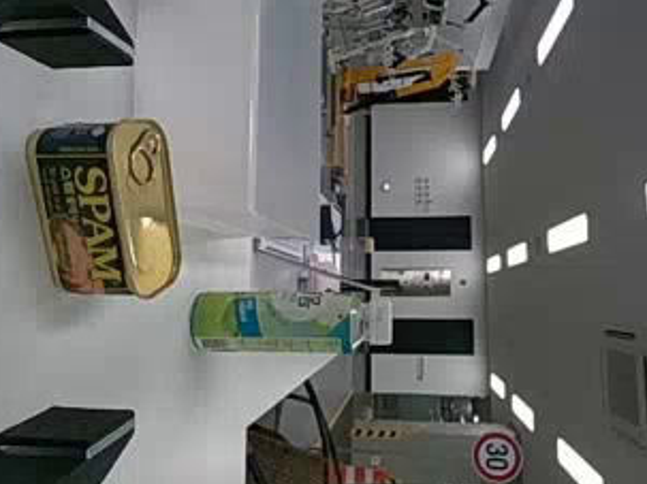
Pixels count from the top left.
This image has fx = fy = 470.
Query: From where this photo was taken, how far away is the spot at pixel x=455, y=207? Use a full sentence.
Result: In camera coordinates, the spot at pixel x=455, y=207 has a depth of 778.6 cm.
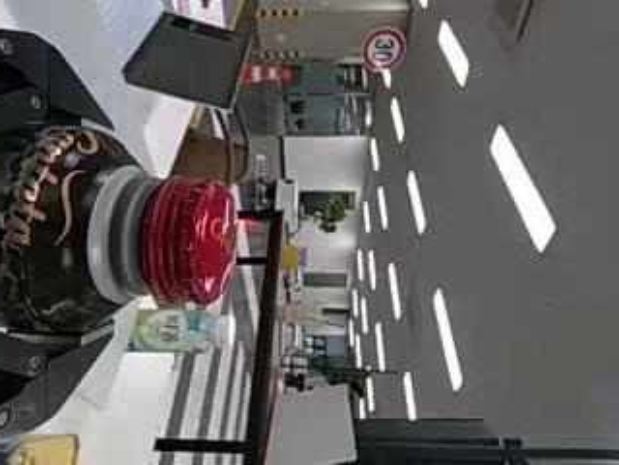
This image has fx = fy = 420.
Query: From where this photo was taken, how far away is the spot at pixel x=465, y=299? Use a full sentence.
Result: In camera coordinates, the spot at pixel x=465, y=299 has a depth of 413.6 cm.
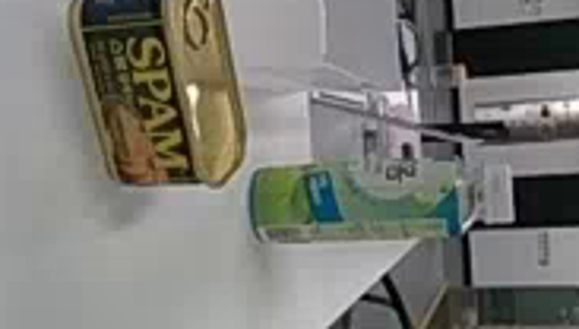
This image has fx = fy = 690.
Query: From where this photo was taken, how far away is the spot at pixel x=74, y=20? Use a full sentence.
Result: In camera coordinates, the spot at pixel x=74, y=20 has a depth of 30.5 cm.
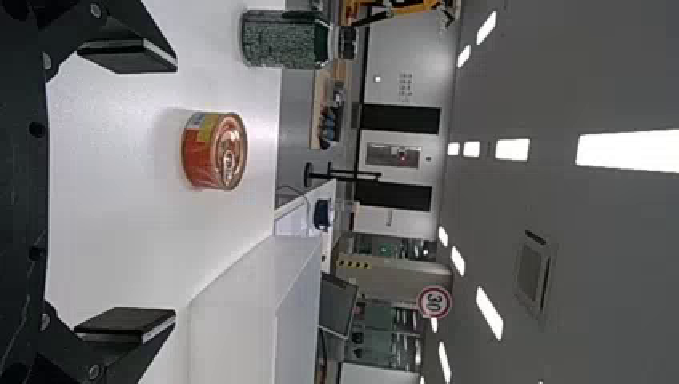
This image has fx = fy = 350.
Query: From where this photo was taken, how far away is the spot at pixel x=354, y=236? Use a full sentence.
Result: In camera coordinates, the spot at pixel x=354, y=236 has a depth of 880.2 cm.
